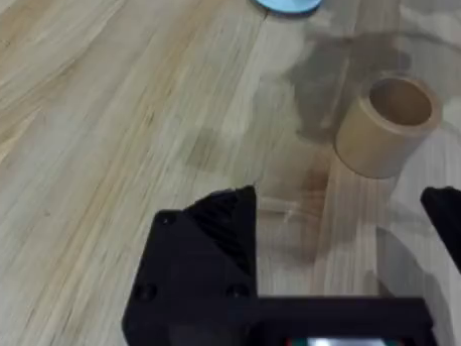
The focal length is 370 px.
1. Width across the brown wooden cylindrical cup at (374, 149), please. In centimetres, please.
5.3
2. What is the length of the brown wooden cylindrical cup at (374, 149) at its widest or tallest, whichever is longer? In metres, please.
0.078
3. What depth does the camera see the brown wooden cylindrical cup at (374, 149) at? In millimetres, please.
260
